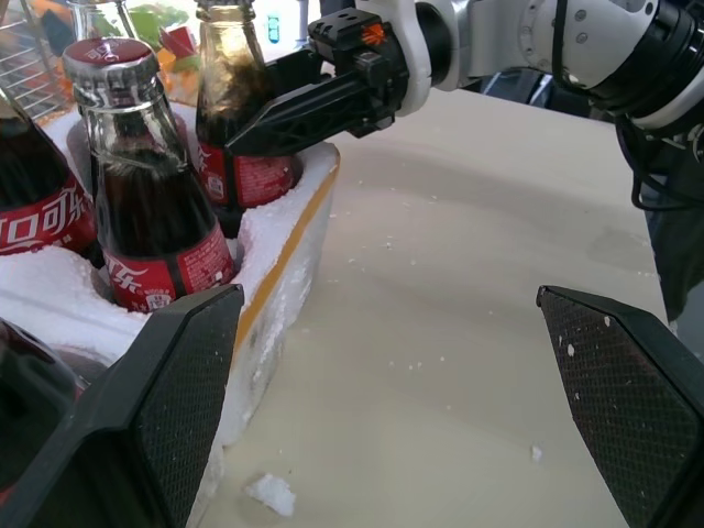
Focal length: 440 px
Operator: Identify whichever of pixel <97, 21> and pixel <166, 145> lies farther from the camera.
Robot: pixel <97, 21>
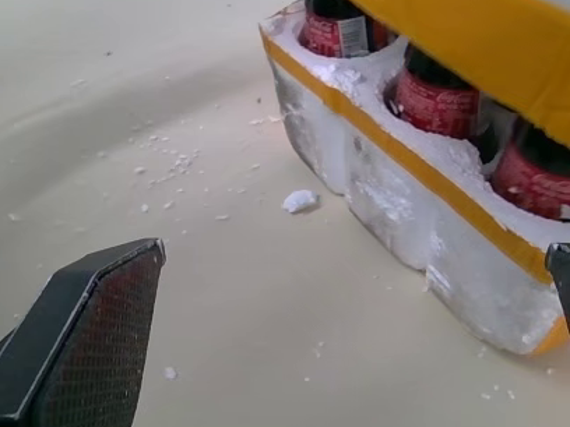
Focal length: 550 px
Operator: Identify whichever of pixel <519, 163> and pixel <67, 307> lies farther from the camera.
Robot: pixel <519, 163>
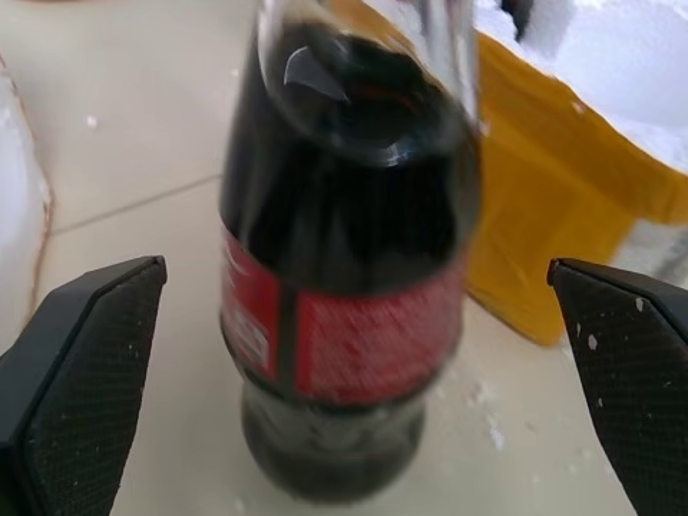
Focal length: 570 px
Operator: Identify whichever of pixel <121, 281> and pixel <121, 240> lies farther from the camera.
Robot: pixel <121, 240>
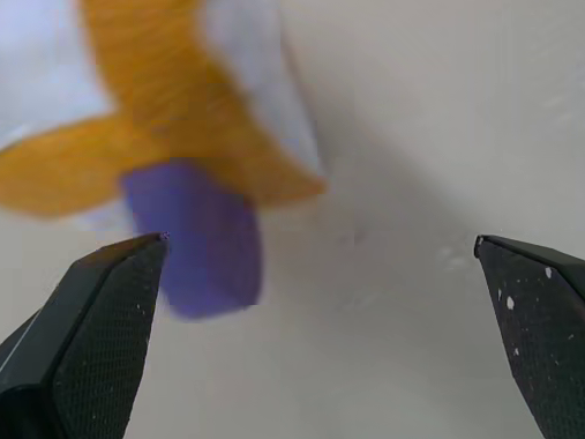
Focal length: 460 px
Operator: Identify whichever of pixel <583, 351> and pixel <508, 333> lies farther from the camera.
Robot: pixel <508, 333>
